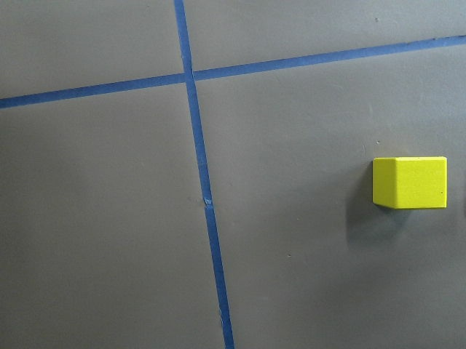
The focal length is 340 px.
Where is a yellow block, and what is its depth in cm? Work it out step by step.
Location: (405, 182)
Opposite edges: (409, 157), (409, 208)
Apparent span = 208 - 157 = 51 px
True span ≈ 4.7 cm
Distance = focal length · true span / apparent span = 340 · 4.7 / 51 = 31.3 cm
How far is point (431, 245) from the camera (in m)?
0.366
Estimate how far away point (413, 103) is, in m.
0.362
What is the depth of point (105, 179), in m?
0.353
